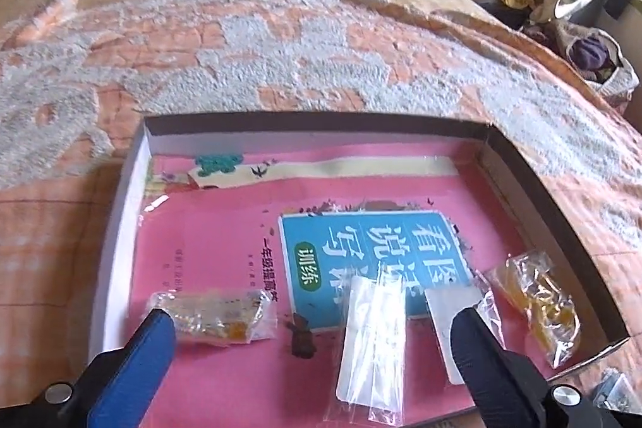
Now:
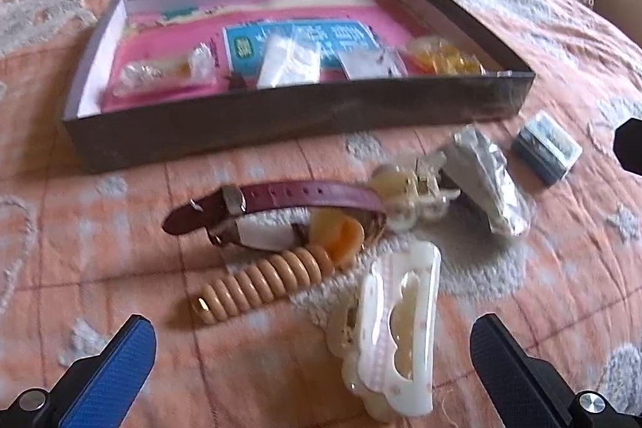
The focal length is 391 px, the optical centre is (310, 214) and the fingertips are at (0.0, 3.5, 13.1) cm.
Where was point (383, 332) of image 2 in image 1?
out of view
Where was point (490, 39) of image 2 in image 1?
[585, 262]
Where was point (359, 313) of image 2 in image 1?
out of view
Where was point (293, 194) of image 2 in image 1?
out of view
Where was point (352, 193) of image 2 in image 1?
out of view
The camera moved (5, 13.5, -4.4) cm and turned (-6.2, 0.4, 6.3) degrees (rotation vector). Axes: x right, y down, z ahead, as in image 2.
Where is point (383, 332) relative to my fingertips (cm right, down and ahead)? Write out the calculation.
Match in image 1: out of view, so can't triangulate
Depth ≈ 14.3 cm
Right of the camera ≈ 2.8 cm
Down from the camera ≈ 4.5 cm
Offset = (right, down, depth) − fingertips = (2.8, 4.5, 14.3) − (0.0, 3.5, 13.1) = (2.8, 1.0, 1.2) cm
Is that point where the fingertips would close? maybe
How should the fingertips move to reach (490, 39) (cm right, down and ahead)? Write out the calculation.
Match in image 1: (585, 262)
Lens distortion: too large to triangulate
Depth ≈ 26.9 cm
Right of the camera ≈ 14.6 cm
Down from the camera ≈ -14.1 cm
Offset = (right, down, depth) − fingertips = (14.6, -14.1, 26.9) − (0.0, 3.5, 13.1) = (14.6, -17.6, 13.8) cm
Is that point where the fingertips would close? no
